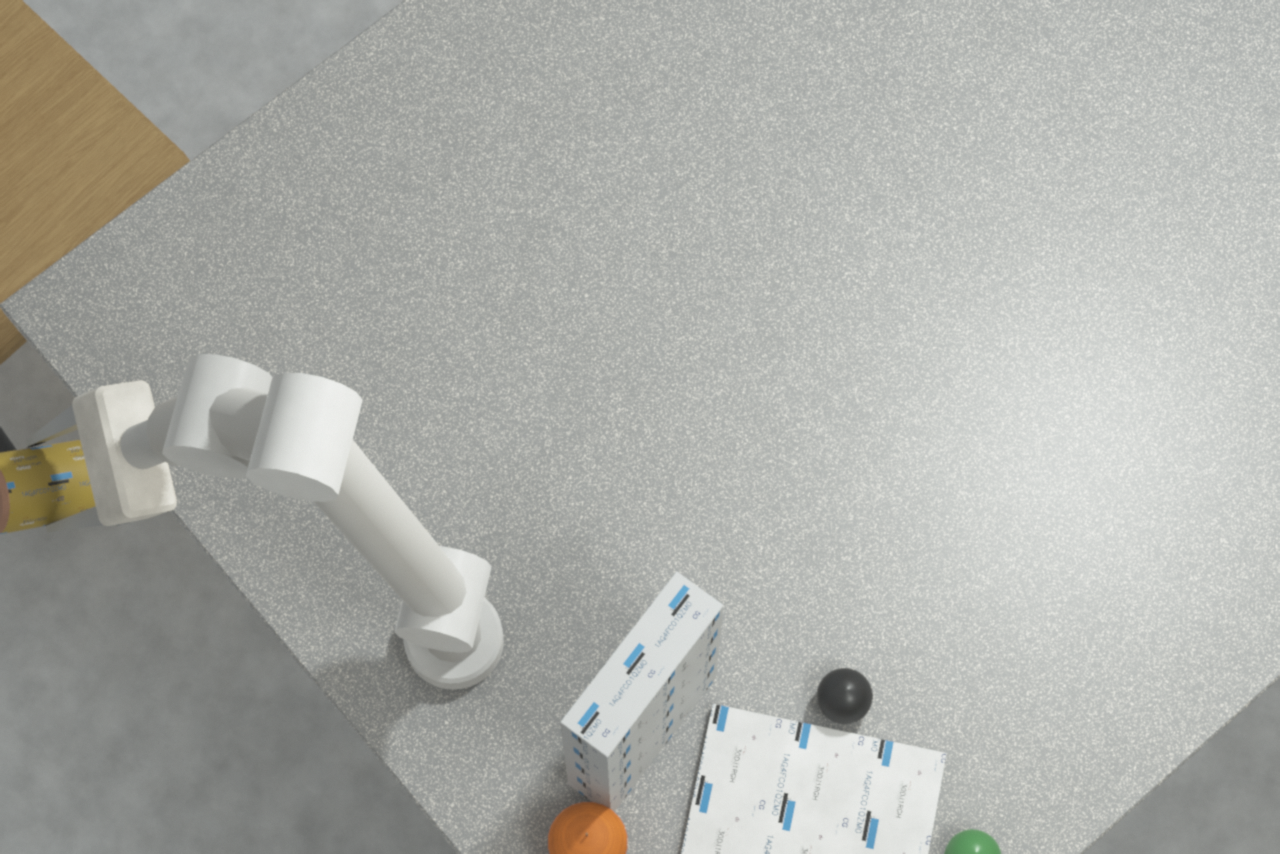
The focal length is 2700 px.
1. Does the ball located at (844,696) measure less than 0.08m from side to side? Answer in JSON.
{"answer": true}
